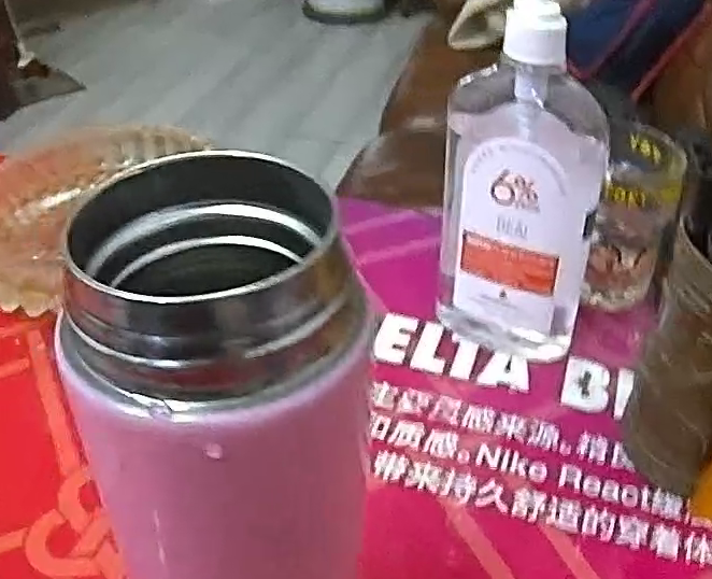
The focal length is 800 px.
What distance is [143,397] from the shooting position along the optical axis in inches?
5.32

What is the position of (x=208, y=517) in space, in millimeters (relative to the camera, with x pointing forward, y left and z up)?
(148, 28, -44)

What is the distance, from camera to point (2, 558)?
32.1 cm

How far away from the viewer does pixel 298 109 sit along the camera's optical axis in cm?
239.9

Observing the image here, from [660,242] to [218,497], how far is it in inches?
14.40

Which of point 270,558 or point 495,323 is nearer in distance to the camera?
point 270,558

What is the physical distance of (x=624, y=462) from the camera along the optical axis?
0.37m

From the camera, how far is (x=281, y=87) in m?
2.54

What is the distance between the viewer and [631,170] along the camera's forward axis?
42.2cm

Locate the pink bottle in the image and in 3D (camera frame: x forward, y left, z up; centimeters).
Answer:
(228, 477), at (14.1, 2.3, -3.4)

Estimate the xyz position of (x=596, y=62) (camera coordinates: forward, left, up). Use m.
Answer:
(1.515, -0.488, 0.457)

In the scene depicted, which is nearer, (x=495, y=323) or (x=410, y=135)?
(x=495, y=323)

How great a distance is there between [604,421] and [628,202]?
4.68 inches

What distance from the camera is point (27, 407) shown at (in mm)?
397

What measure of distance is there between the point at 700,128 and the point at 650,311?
0.85m

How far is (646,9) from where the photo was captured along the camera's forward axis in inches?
57.41

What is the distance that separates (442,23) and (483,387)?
5.740ft

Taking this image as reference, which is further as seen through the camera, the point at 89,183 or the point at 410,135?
the point at 410,135
